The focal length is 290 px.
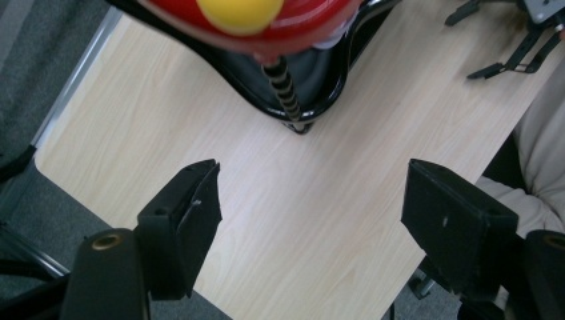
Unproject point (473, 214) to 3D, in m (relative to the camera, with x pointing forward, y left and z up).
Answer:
(0.068, -0.045, -0.013)

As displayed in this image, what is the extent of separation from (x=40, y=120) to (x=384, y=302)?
1459 millimetres

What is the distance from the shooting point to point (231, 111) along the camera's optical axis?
443 millimetres

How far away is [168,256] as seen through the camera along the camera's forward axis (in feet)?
0.225

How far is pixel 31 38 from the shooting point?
1.215m

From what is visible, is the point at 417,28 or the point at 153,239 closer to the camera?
the point at 153,239

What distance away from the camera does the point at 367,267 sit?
1.379 ft

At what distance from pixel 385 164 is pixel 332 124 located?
9.7 centimetres

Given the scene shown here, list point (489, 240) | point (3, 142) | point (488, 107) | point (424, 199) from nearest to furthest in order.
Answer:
1. point (489, 240)
2. point (424, 199)
3. point (488, 107)
4. point (3, 142)

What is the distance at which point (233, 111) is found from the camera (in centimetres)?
44.3

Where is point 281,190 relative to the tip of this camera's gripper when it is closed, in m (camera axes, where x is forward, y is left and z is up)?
(0.321, 0.011, -0.037)

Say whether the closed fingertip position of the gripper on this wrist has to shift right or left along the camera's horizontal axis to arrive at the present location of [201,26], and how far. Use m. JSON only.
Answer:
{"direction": "left", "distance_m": 0.041}

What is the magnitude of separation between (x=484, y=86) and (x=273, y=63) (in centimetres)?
38.8

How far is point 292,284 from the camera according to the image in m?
0.431

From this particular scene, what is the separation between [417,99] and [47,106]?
4.696 feet

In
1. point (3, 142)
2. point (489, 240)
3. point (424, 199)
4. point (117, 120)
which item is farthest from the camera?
point (3, 142)

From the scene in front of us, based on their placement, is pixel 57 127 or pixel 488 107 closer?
pixel 488 107

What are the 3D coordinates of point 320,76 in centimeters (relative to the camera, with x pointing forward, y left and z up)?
(32.9, -4.3, 9.5)

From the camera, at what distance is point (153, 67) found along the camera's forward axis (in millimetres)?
457

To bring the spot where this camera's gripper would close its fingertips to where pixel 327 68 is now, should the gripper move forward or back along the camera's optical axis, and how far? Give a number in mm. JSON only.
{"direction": "forward", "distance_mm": 213}

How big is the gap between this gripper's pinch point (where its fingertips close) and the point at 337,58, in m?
0.244

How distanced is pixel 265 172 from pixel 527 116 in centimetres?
47.0

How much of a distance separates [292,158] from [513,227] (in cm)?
37.0

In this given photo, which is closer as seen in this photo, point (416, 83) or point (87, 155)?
point (416, 83)

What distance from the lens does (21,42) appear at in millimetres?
1219

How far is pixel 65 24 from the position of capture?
3.941 feet

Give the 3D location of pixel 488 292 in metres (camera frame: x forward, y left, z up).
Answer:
(0.071, -0.051, -0.033)
